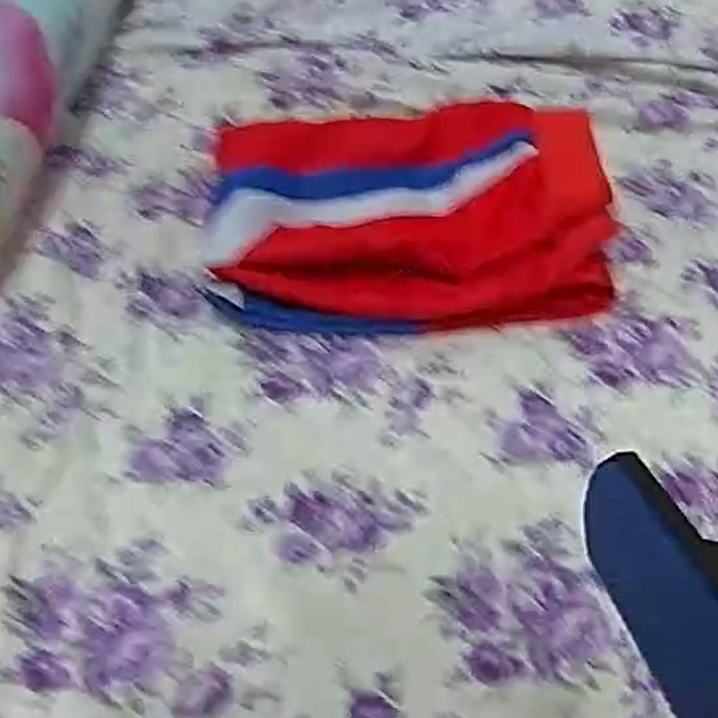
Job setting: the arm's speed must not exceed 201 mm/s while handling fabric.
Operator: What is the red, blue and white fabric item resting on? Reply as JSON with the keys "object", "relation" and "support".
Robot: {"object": "red, blue and white fabric item", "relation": "on", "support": "floral bedspread"}
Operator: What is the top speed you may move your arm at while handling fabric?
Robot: The arm may move at no more than 201 mm/s while handling fabric.
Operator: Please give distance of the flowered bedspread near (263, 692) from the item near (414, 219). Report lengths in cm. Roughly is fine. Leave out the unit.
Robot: 25
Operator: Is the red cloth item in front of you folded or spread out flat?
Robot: Folded up
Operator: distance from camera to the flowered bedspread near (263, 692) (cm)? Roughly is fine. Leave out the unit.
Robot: 25
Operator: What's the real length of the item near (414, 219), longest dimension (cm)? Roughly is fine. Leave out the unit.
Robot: 21
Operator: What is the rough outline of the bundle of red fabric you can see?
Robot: It is roughly rectangular, with slightly uneven edges.
